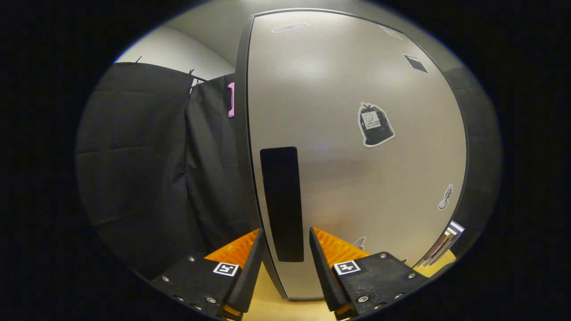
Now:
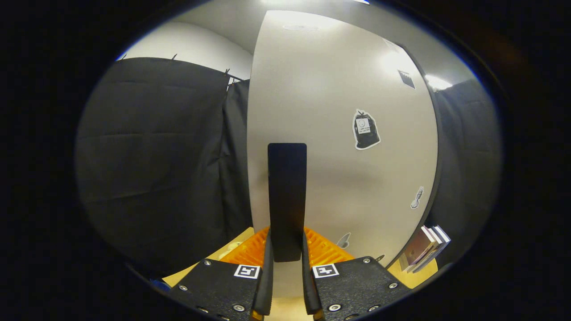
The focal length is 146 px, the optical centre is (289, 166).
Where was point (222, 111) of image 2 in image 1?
[185, 117]
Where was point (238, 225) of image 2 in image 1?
[222, 243]
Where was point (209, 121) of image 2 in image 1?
[171, 129]
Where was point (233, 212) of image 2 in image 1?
[213, 232]
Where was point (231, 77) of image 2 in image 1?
[194, 79]
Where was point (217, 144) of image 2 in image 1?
[181, 156]
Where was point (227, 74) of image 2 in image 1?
[191, 75]
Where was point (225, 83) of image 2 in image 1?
[188, 85]
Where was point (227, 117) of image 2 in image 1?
[190, 123]
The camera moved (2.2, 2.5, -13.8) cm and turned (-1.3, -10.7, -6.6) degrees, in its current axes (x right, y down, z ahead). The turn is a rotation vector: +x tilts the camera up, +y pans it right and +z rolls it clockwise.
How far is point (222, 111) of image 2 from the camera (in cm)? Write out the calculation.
Match in image 1: (185, 117)
Lens distortion: too large to triangulate
Estimated depth ≈ 102.1 cm
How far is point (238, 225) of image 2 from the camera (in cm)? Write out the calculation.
Match in image 1: (222, 243)
Lens distortion: too large to triangulate
Estimated depth ≈ 95.1 cm
